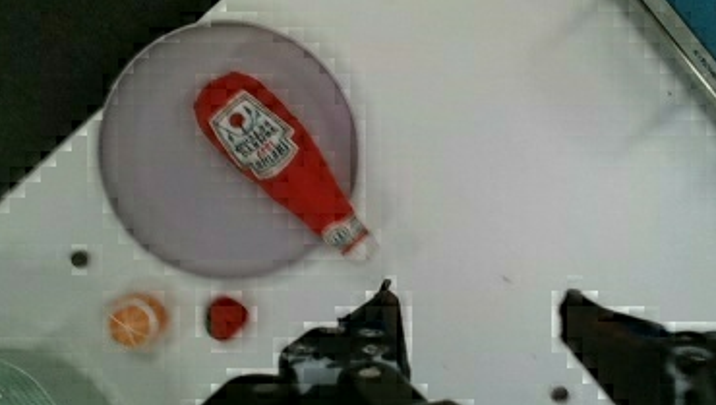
Operator: Distance of the spot at pixel (151, 165) from the lens?
Robot: Maybe 562 mm.
Operator: Range to the plate @ (161, 204)?
Robot: The depth is 567 mm.
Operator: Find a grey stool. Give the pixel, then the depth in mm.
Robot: I can't answer that: there isn't a grey stool in the photo.
Operator: Please tell me the depth of the spot at pixel (219, 80) as seen from the camera.
Robot: About 553 mm.
Operator: Compute the depth of the ketchup in camera coordinates.
Robot: That's 531 mm.
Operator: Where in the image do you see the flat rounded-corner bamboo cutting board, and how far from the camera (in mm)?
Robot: I can't tell, because I don't see any flat rounded-corner bamboo cutting board.
